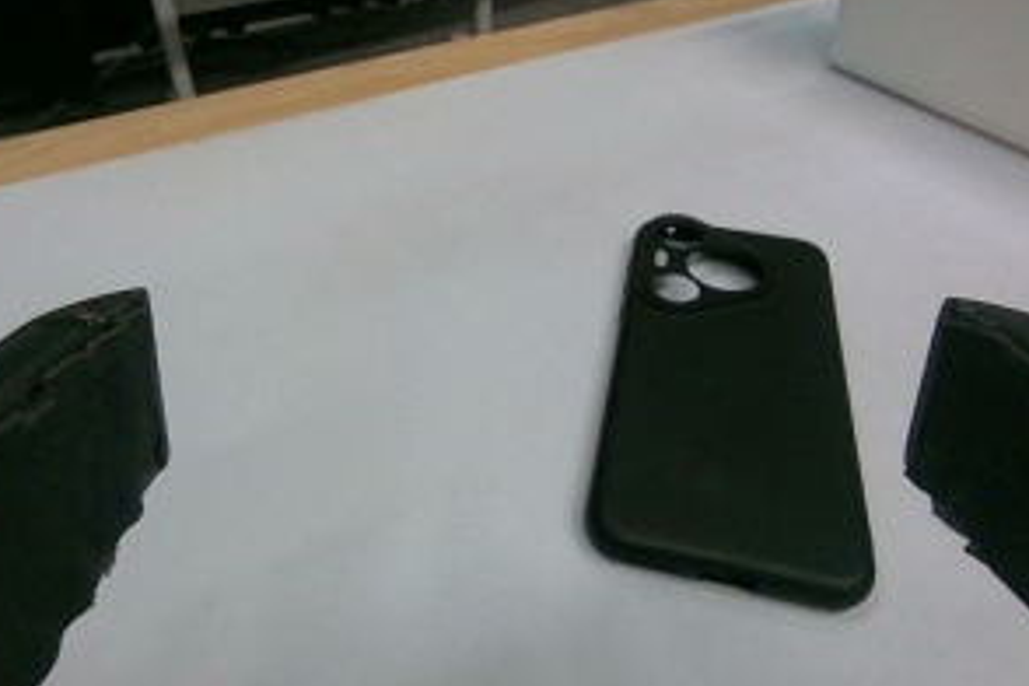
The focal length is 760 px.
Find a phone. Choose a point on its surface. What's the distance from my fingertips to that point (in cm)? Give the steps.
Where the fingertips would meet: pixel (535, 339), depth ~ 11.2 cm
Phone: pixel (726, 488), depth ~ 21.8 cm
Forward = object depth - fingertip depth = 21.8 - 11.2 = 10.6 cm
Right of the fingertips ~ 6.5 cm
Down from the fingertips ~ 4.9 cm
Distance = sqrt(forward**2 + right**2 + down**2) = sqrt(10.6**2 + 6.5**2 + 4.9**2) = 13.4 cm
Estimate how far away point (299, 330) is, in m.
0.28
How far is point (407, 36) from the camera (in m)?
2.12
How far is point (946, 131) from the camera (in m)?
0.41
